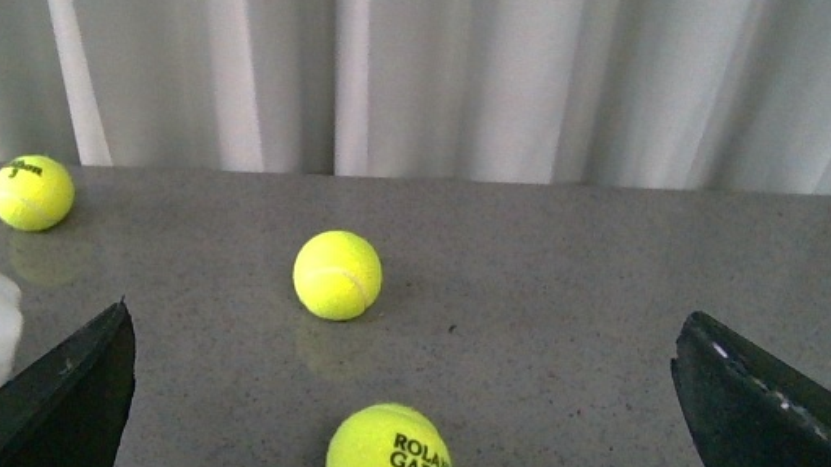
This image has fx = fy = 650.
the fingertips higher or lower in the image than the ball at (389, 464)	higher
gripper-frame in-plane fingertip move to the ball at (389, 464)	right: 0.6 inches and down: 8.4 inches
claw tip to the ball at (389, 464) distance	9.9 inches
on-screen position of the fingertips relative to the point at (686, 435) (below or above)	above
